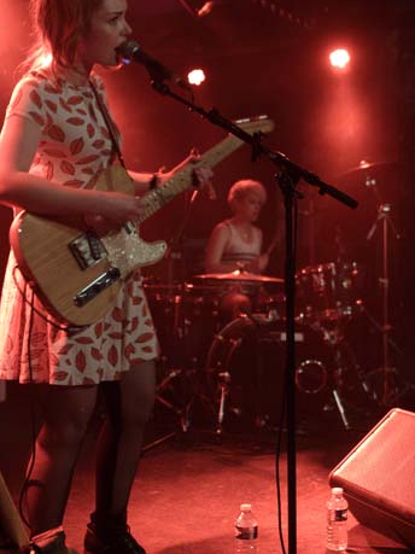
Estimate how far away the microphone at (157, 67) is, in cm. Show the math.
Edges: (126, 41), (187, 88)
True span across the line of sight: about 23.2 cm
Span in pixels = sqrt((187 - 126)^2 + (88 - 41)^2) = 77 px
Focal length: about 870 px
Distance = focal length * true span / span in pixels = 870 * 23.2 / 77 = 262.1 cm
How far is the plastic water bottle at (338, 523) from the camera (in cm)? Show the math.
Edges: (338, 487), (337, 551)
True span across the line of sight: about 25.4 cm
Span in pixels = sqrt((338 - 337)^2 + (551 - 487)^2) = 64 px
Distance = focal length * true span / span in pixels = 870 * 25.4 / 64 = 345.3 cm
